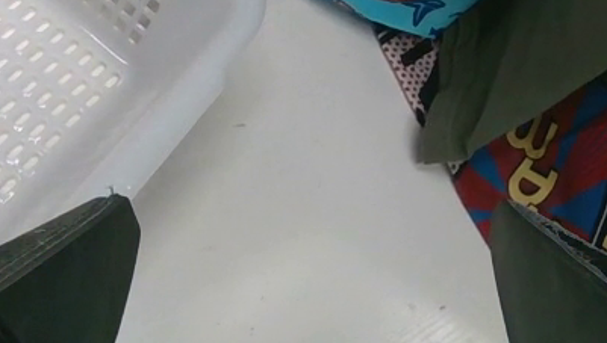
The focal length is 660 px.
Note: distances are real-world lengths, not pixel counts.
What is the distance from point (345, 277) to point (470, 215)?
0.11 metres

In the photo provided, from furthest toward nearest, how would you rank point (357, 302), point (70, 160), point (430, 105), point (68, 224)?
point (430, 105) → point (357, 302) → point (70, 160) → point (68, 224)

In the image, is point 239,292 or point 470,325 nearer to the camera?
point 239,292

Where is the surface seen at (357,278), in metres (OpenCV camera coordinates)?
(0.034, 0.065, 0.402)

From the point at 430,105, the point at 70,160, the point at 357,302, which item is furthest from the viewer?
the point at 430,105

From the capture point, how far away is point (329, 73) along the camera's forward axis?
1.430 ft

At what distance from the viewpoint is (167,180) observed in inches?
14.69

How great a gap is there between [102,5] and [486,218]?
275 mm

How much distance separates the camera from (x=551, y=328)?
10.5cm

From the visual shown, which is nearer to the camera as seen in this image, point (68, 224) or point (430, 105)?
point (68, 224)

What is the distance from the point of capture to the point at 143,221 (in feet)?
1.19

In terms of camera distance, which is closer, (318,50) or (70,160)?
(70,160)

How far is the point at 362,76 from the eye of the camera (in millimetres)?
446

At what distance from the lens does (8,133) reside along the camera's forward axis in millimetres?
345

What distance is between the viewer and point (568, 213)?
404mm

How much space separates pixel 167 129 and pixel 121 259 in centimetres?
13.6

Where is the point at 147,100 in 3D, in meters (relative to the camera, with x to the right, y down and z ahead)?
(-0.081, -0.037, 0.346)

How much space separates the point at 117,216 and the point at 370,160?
0.989 feet

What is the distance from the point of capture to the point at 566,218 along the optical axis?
40.5cm

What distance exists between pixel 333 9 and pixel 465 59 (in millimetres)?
97

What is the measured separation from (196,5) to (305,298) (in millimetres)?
176

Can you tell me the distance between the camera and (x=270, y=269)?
382 millimetres

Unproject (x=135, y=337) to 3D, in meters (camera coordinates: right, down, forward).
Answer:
(-0.086, 0.085, 0.344)
